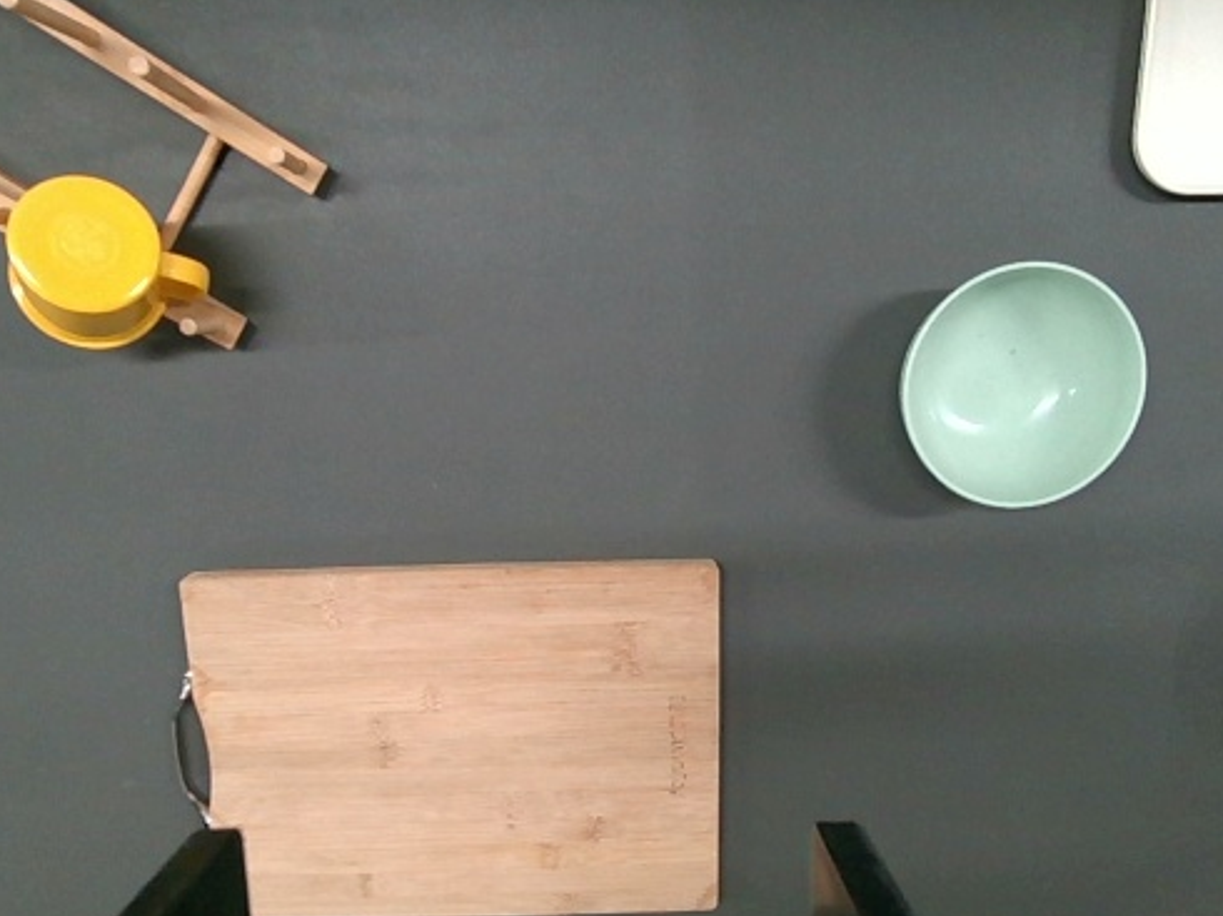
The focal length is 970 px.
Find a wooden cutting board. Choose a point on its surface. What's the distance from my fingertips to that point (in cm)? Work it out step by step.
Where the fingertips would meet: at (533, 888), depth: about 16.4 cm
Wooden cutting board: at (445, 742), depth: about 61.2 cm
Ahead = object depth - fingertip depth = 61.2 - 16.4 = 44.8 cm
Right of the fingertips: about -8.4 cm
Down from the fingertips: about 7.7 cm
Straight-line distance = sqrt(ahead^2 + right^2 + down^2) = sqrt(44.8^2 + (-8.4)^2 + 7.7^2) = 46.2 cm
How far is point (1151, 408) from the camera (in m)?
0.583
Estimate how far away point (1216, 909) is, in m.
0.657
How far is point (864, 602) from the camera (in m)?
0.608
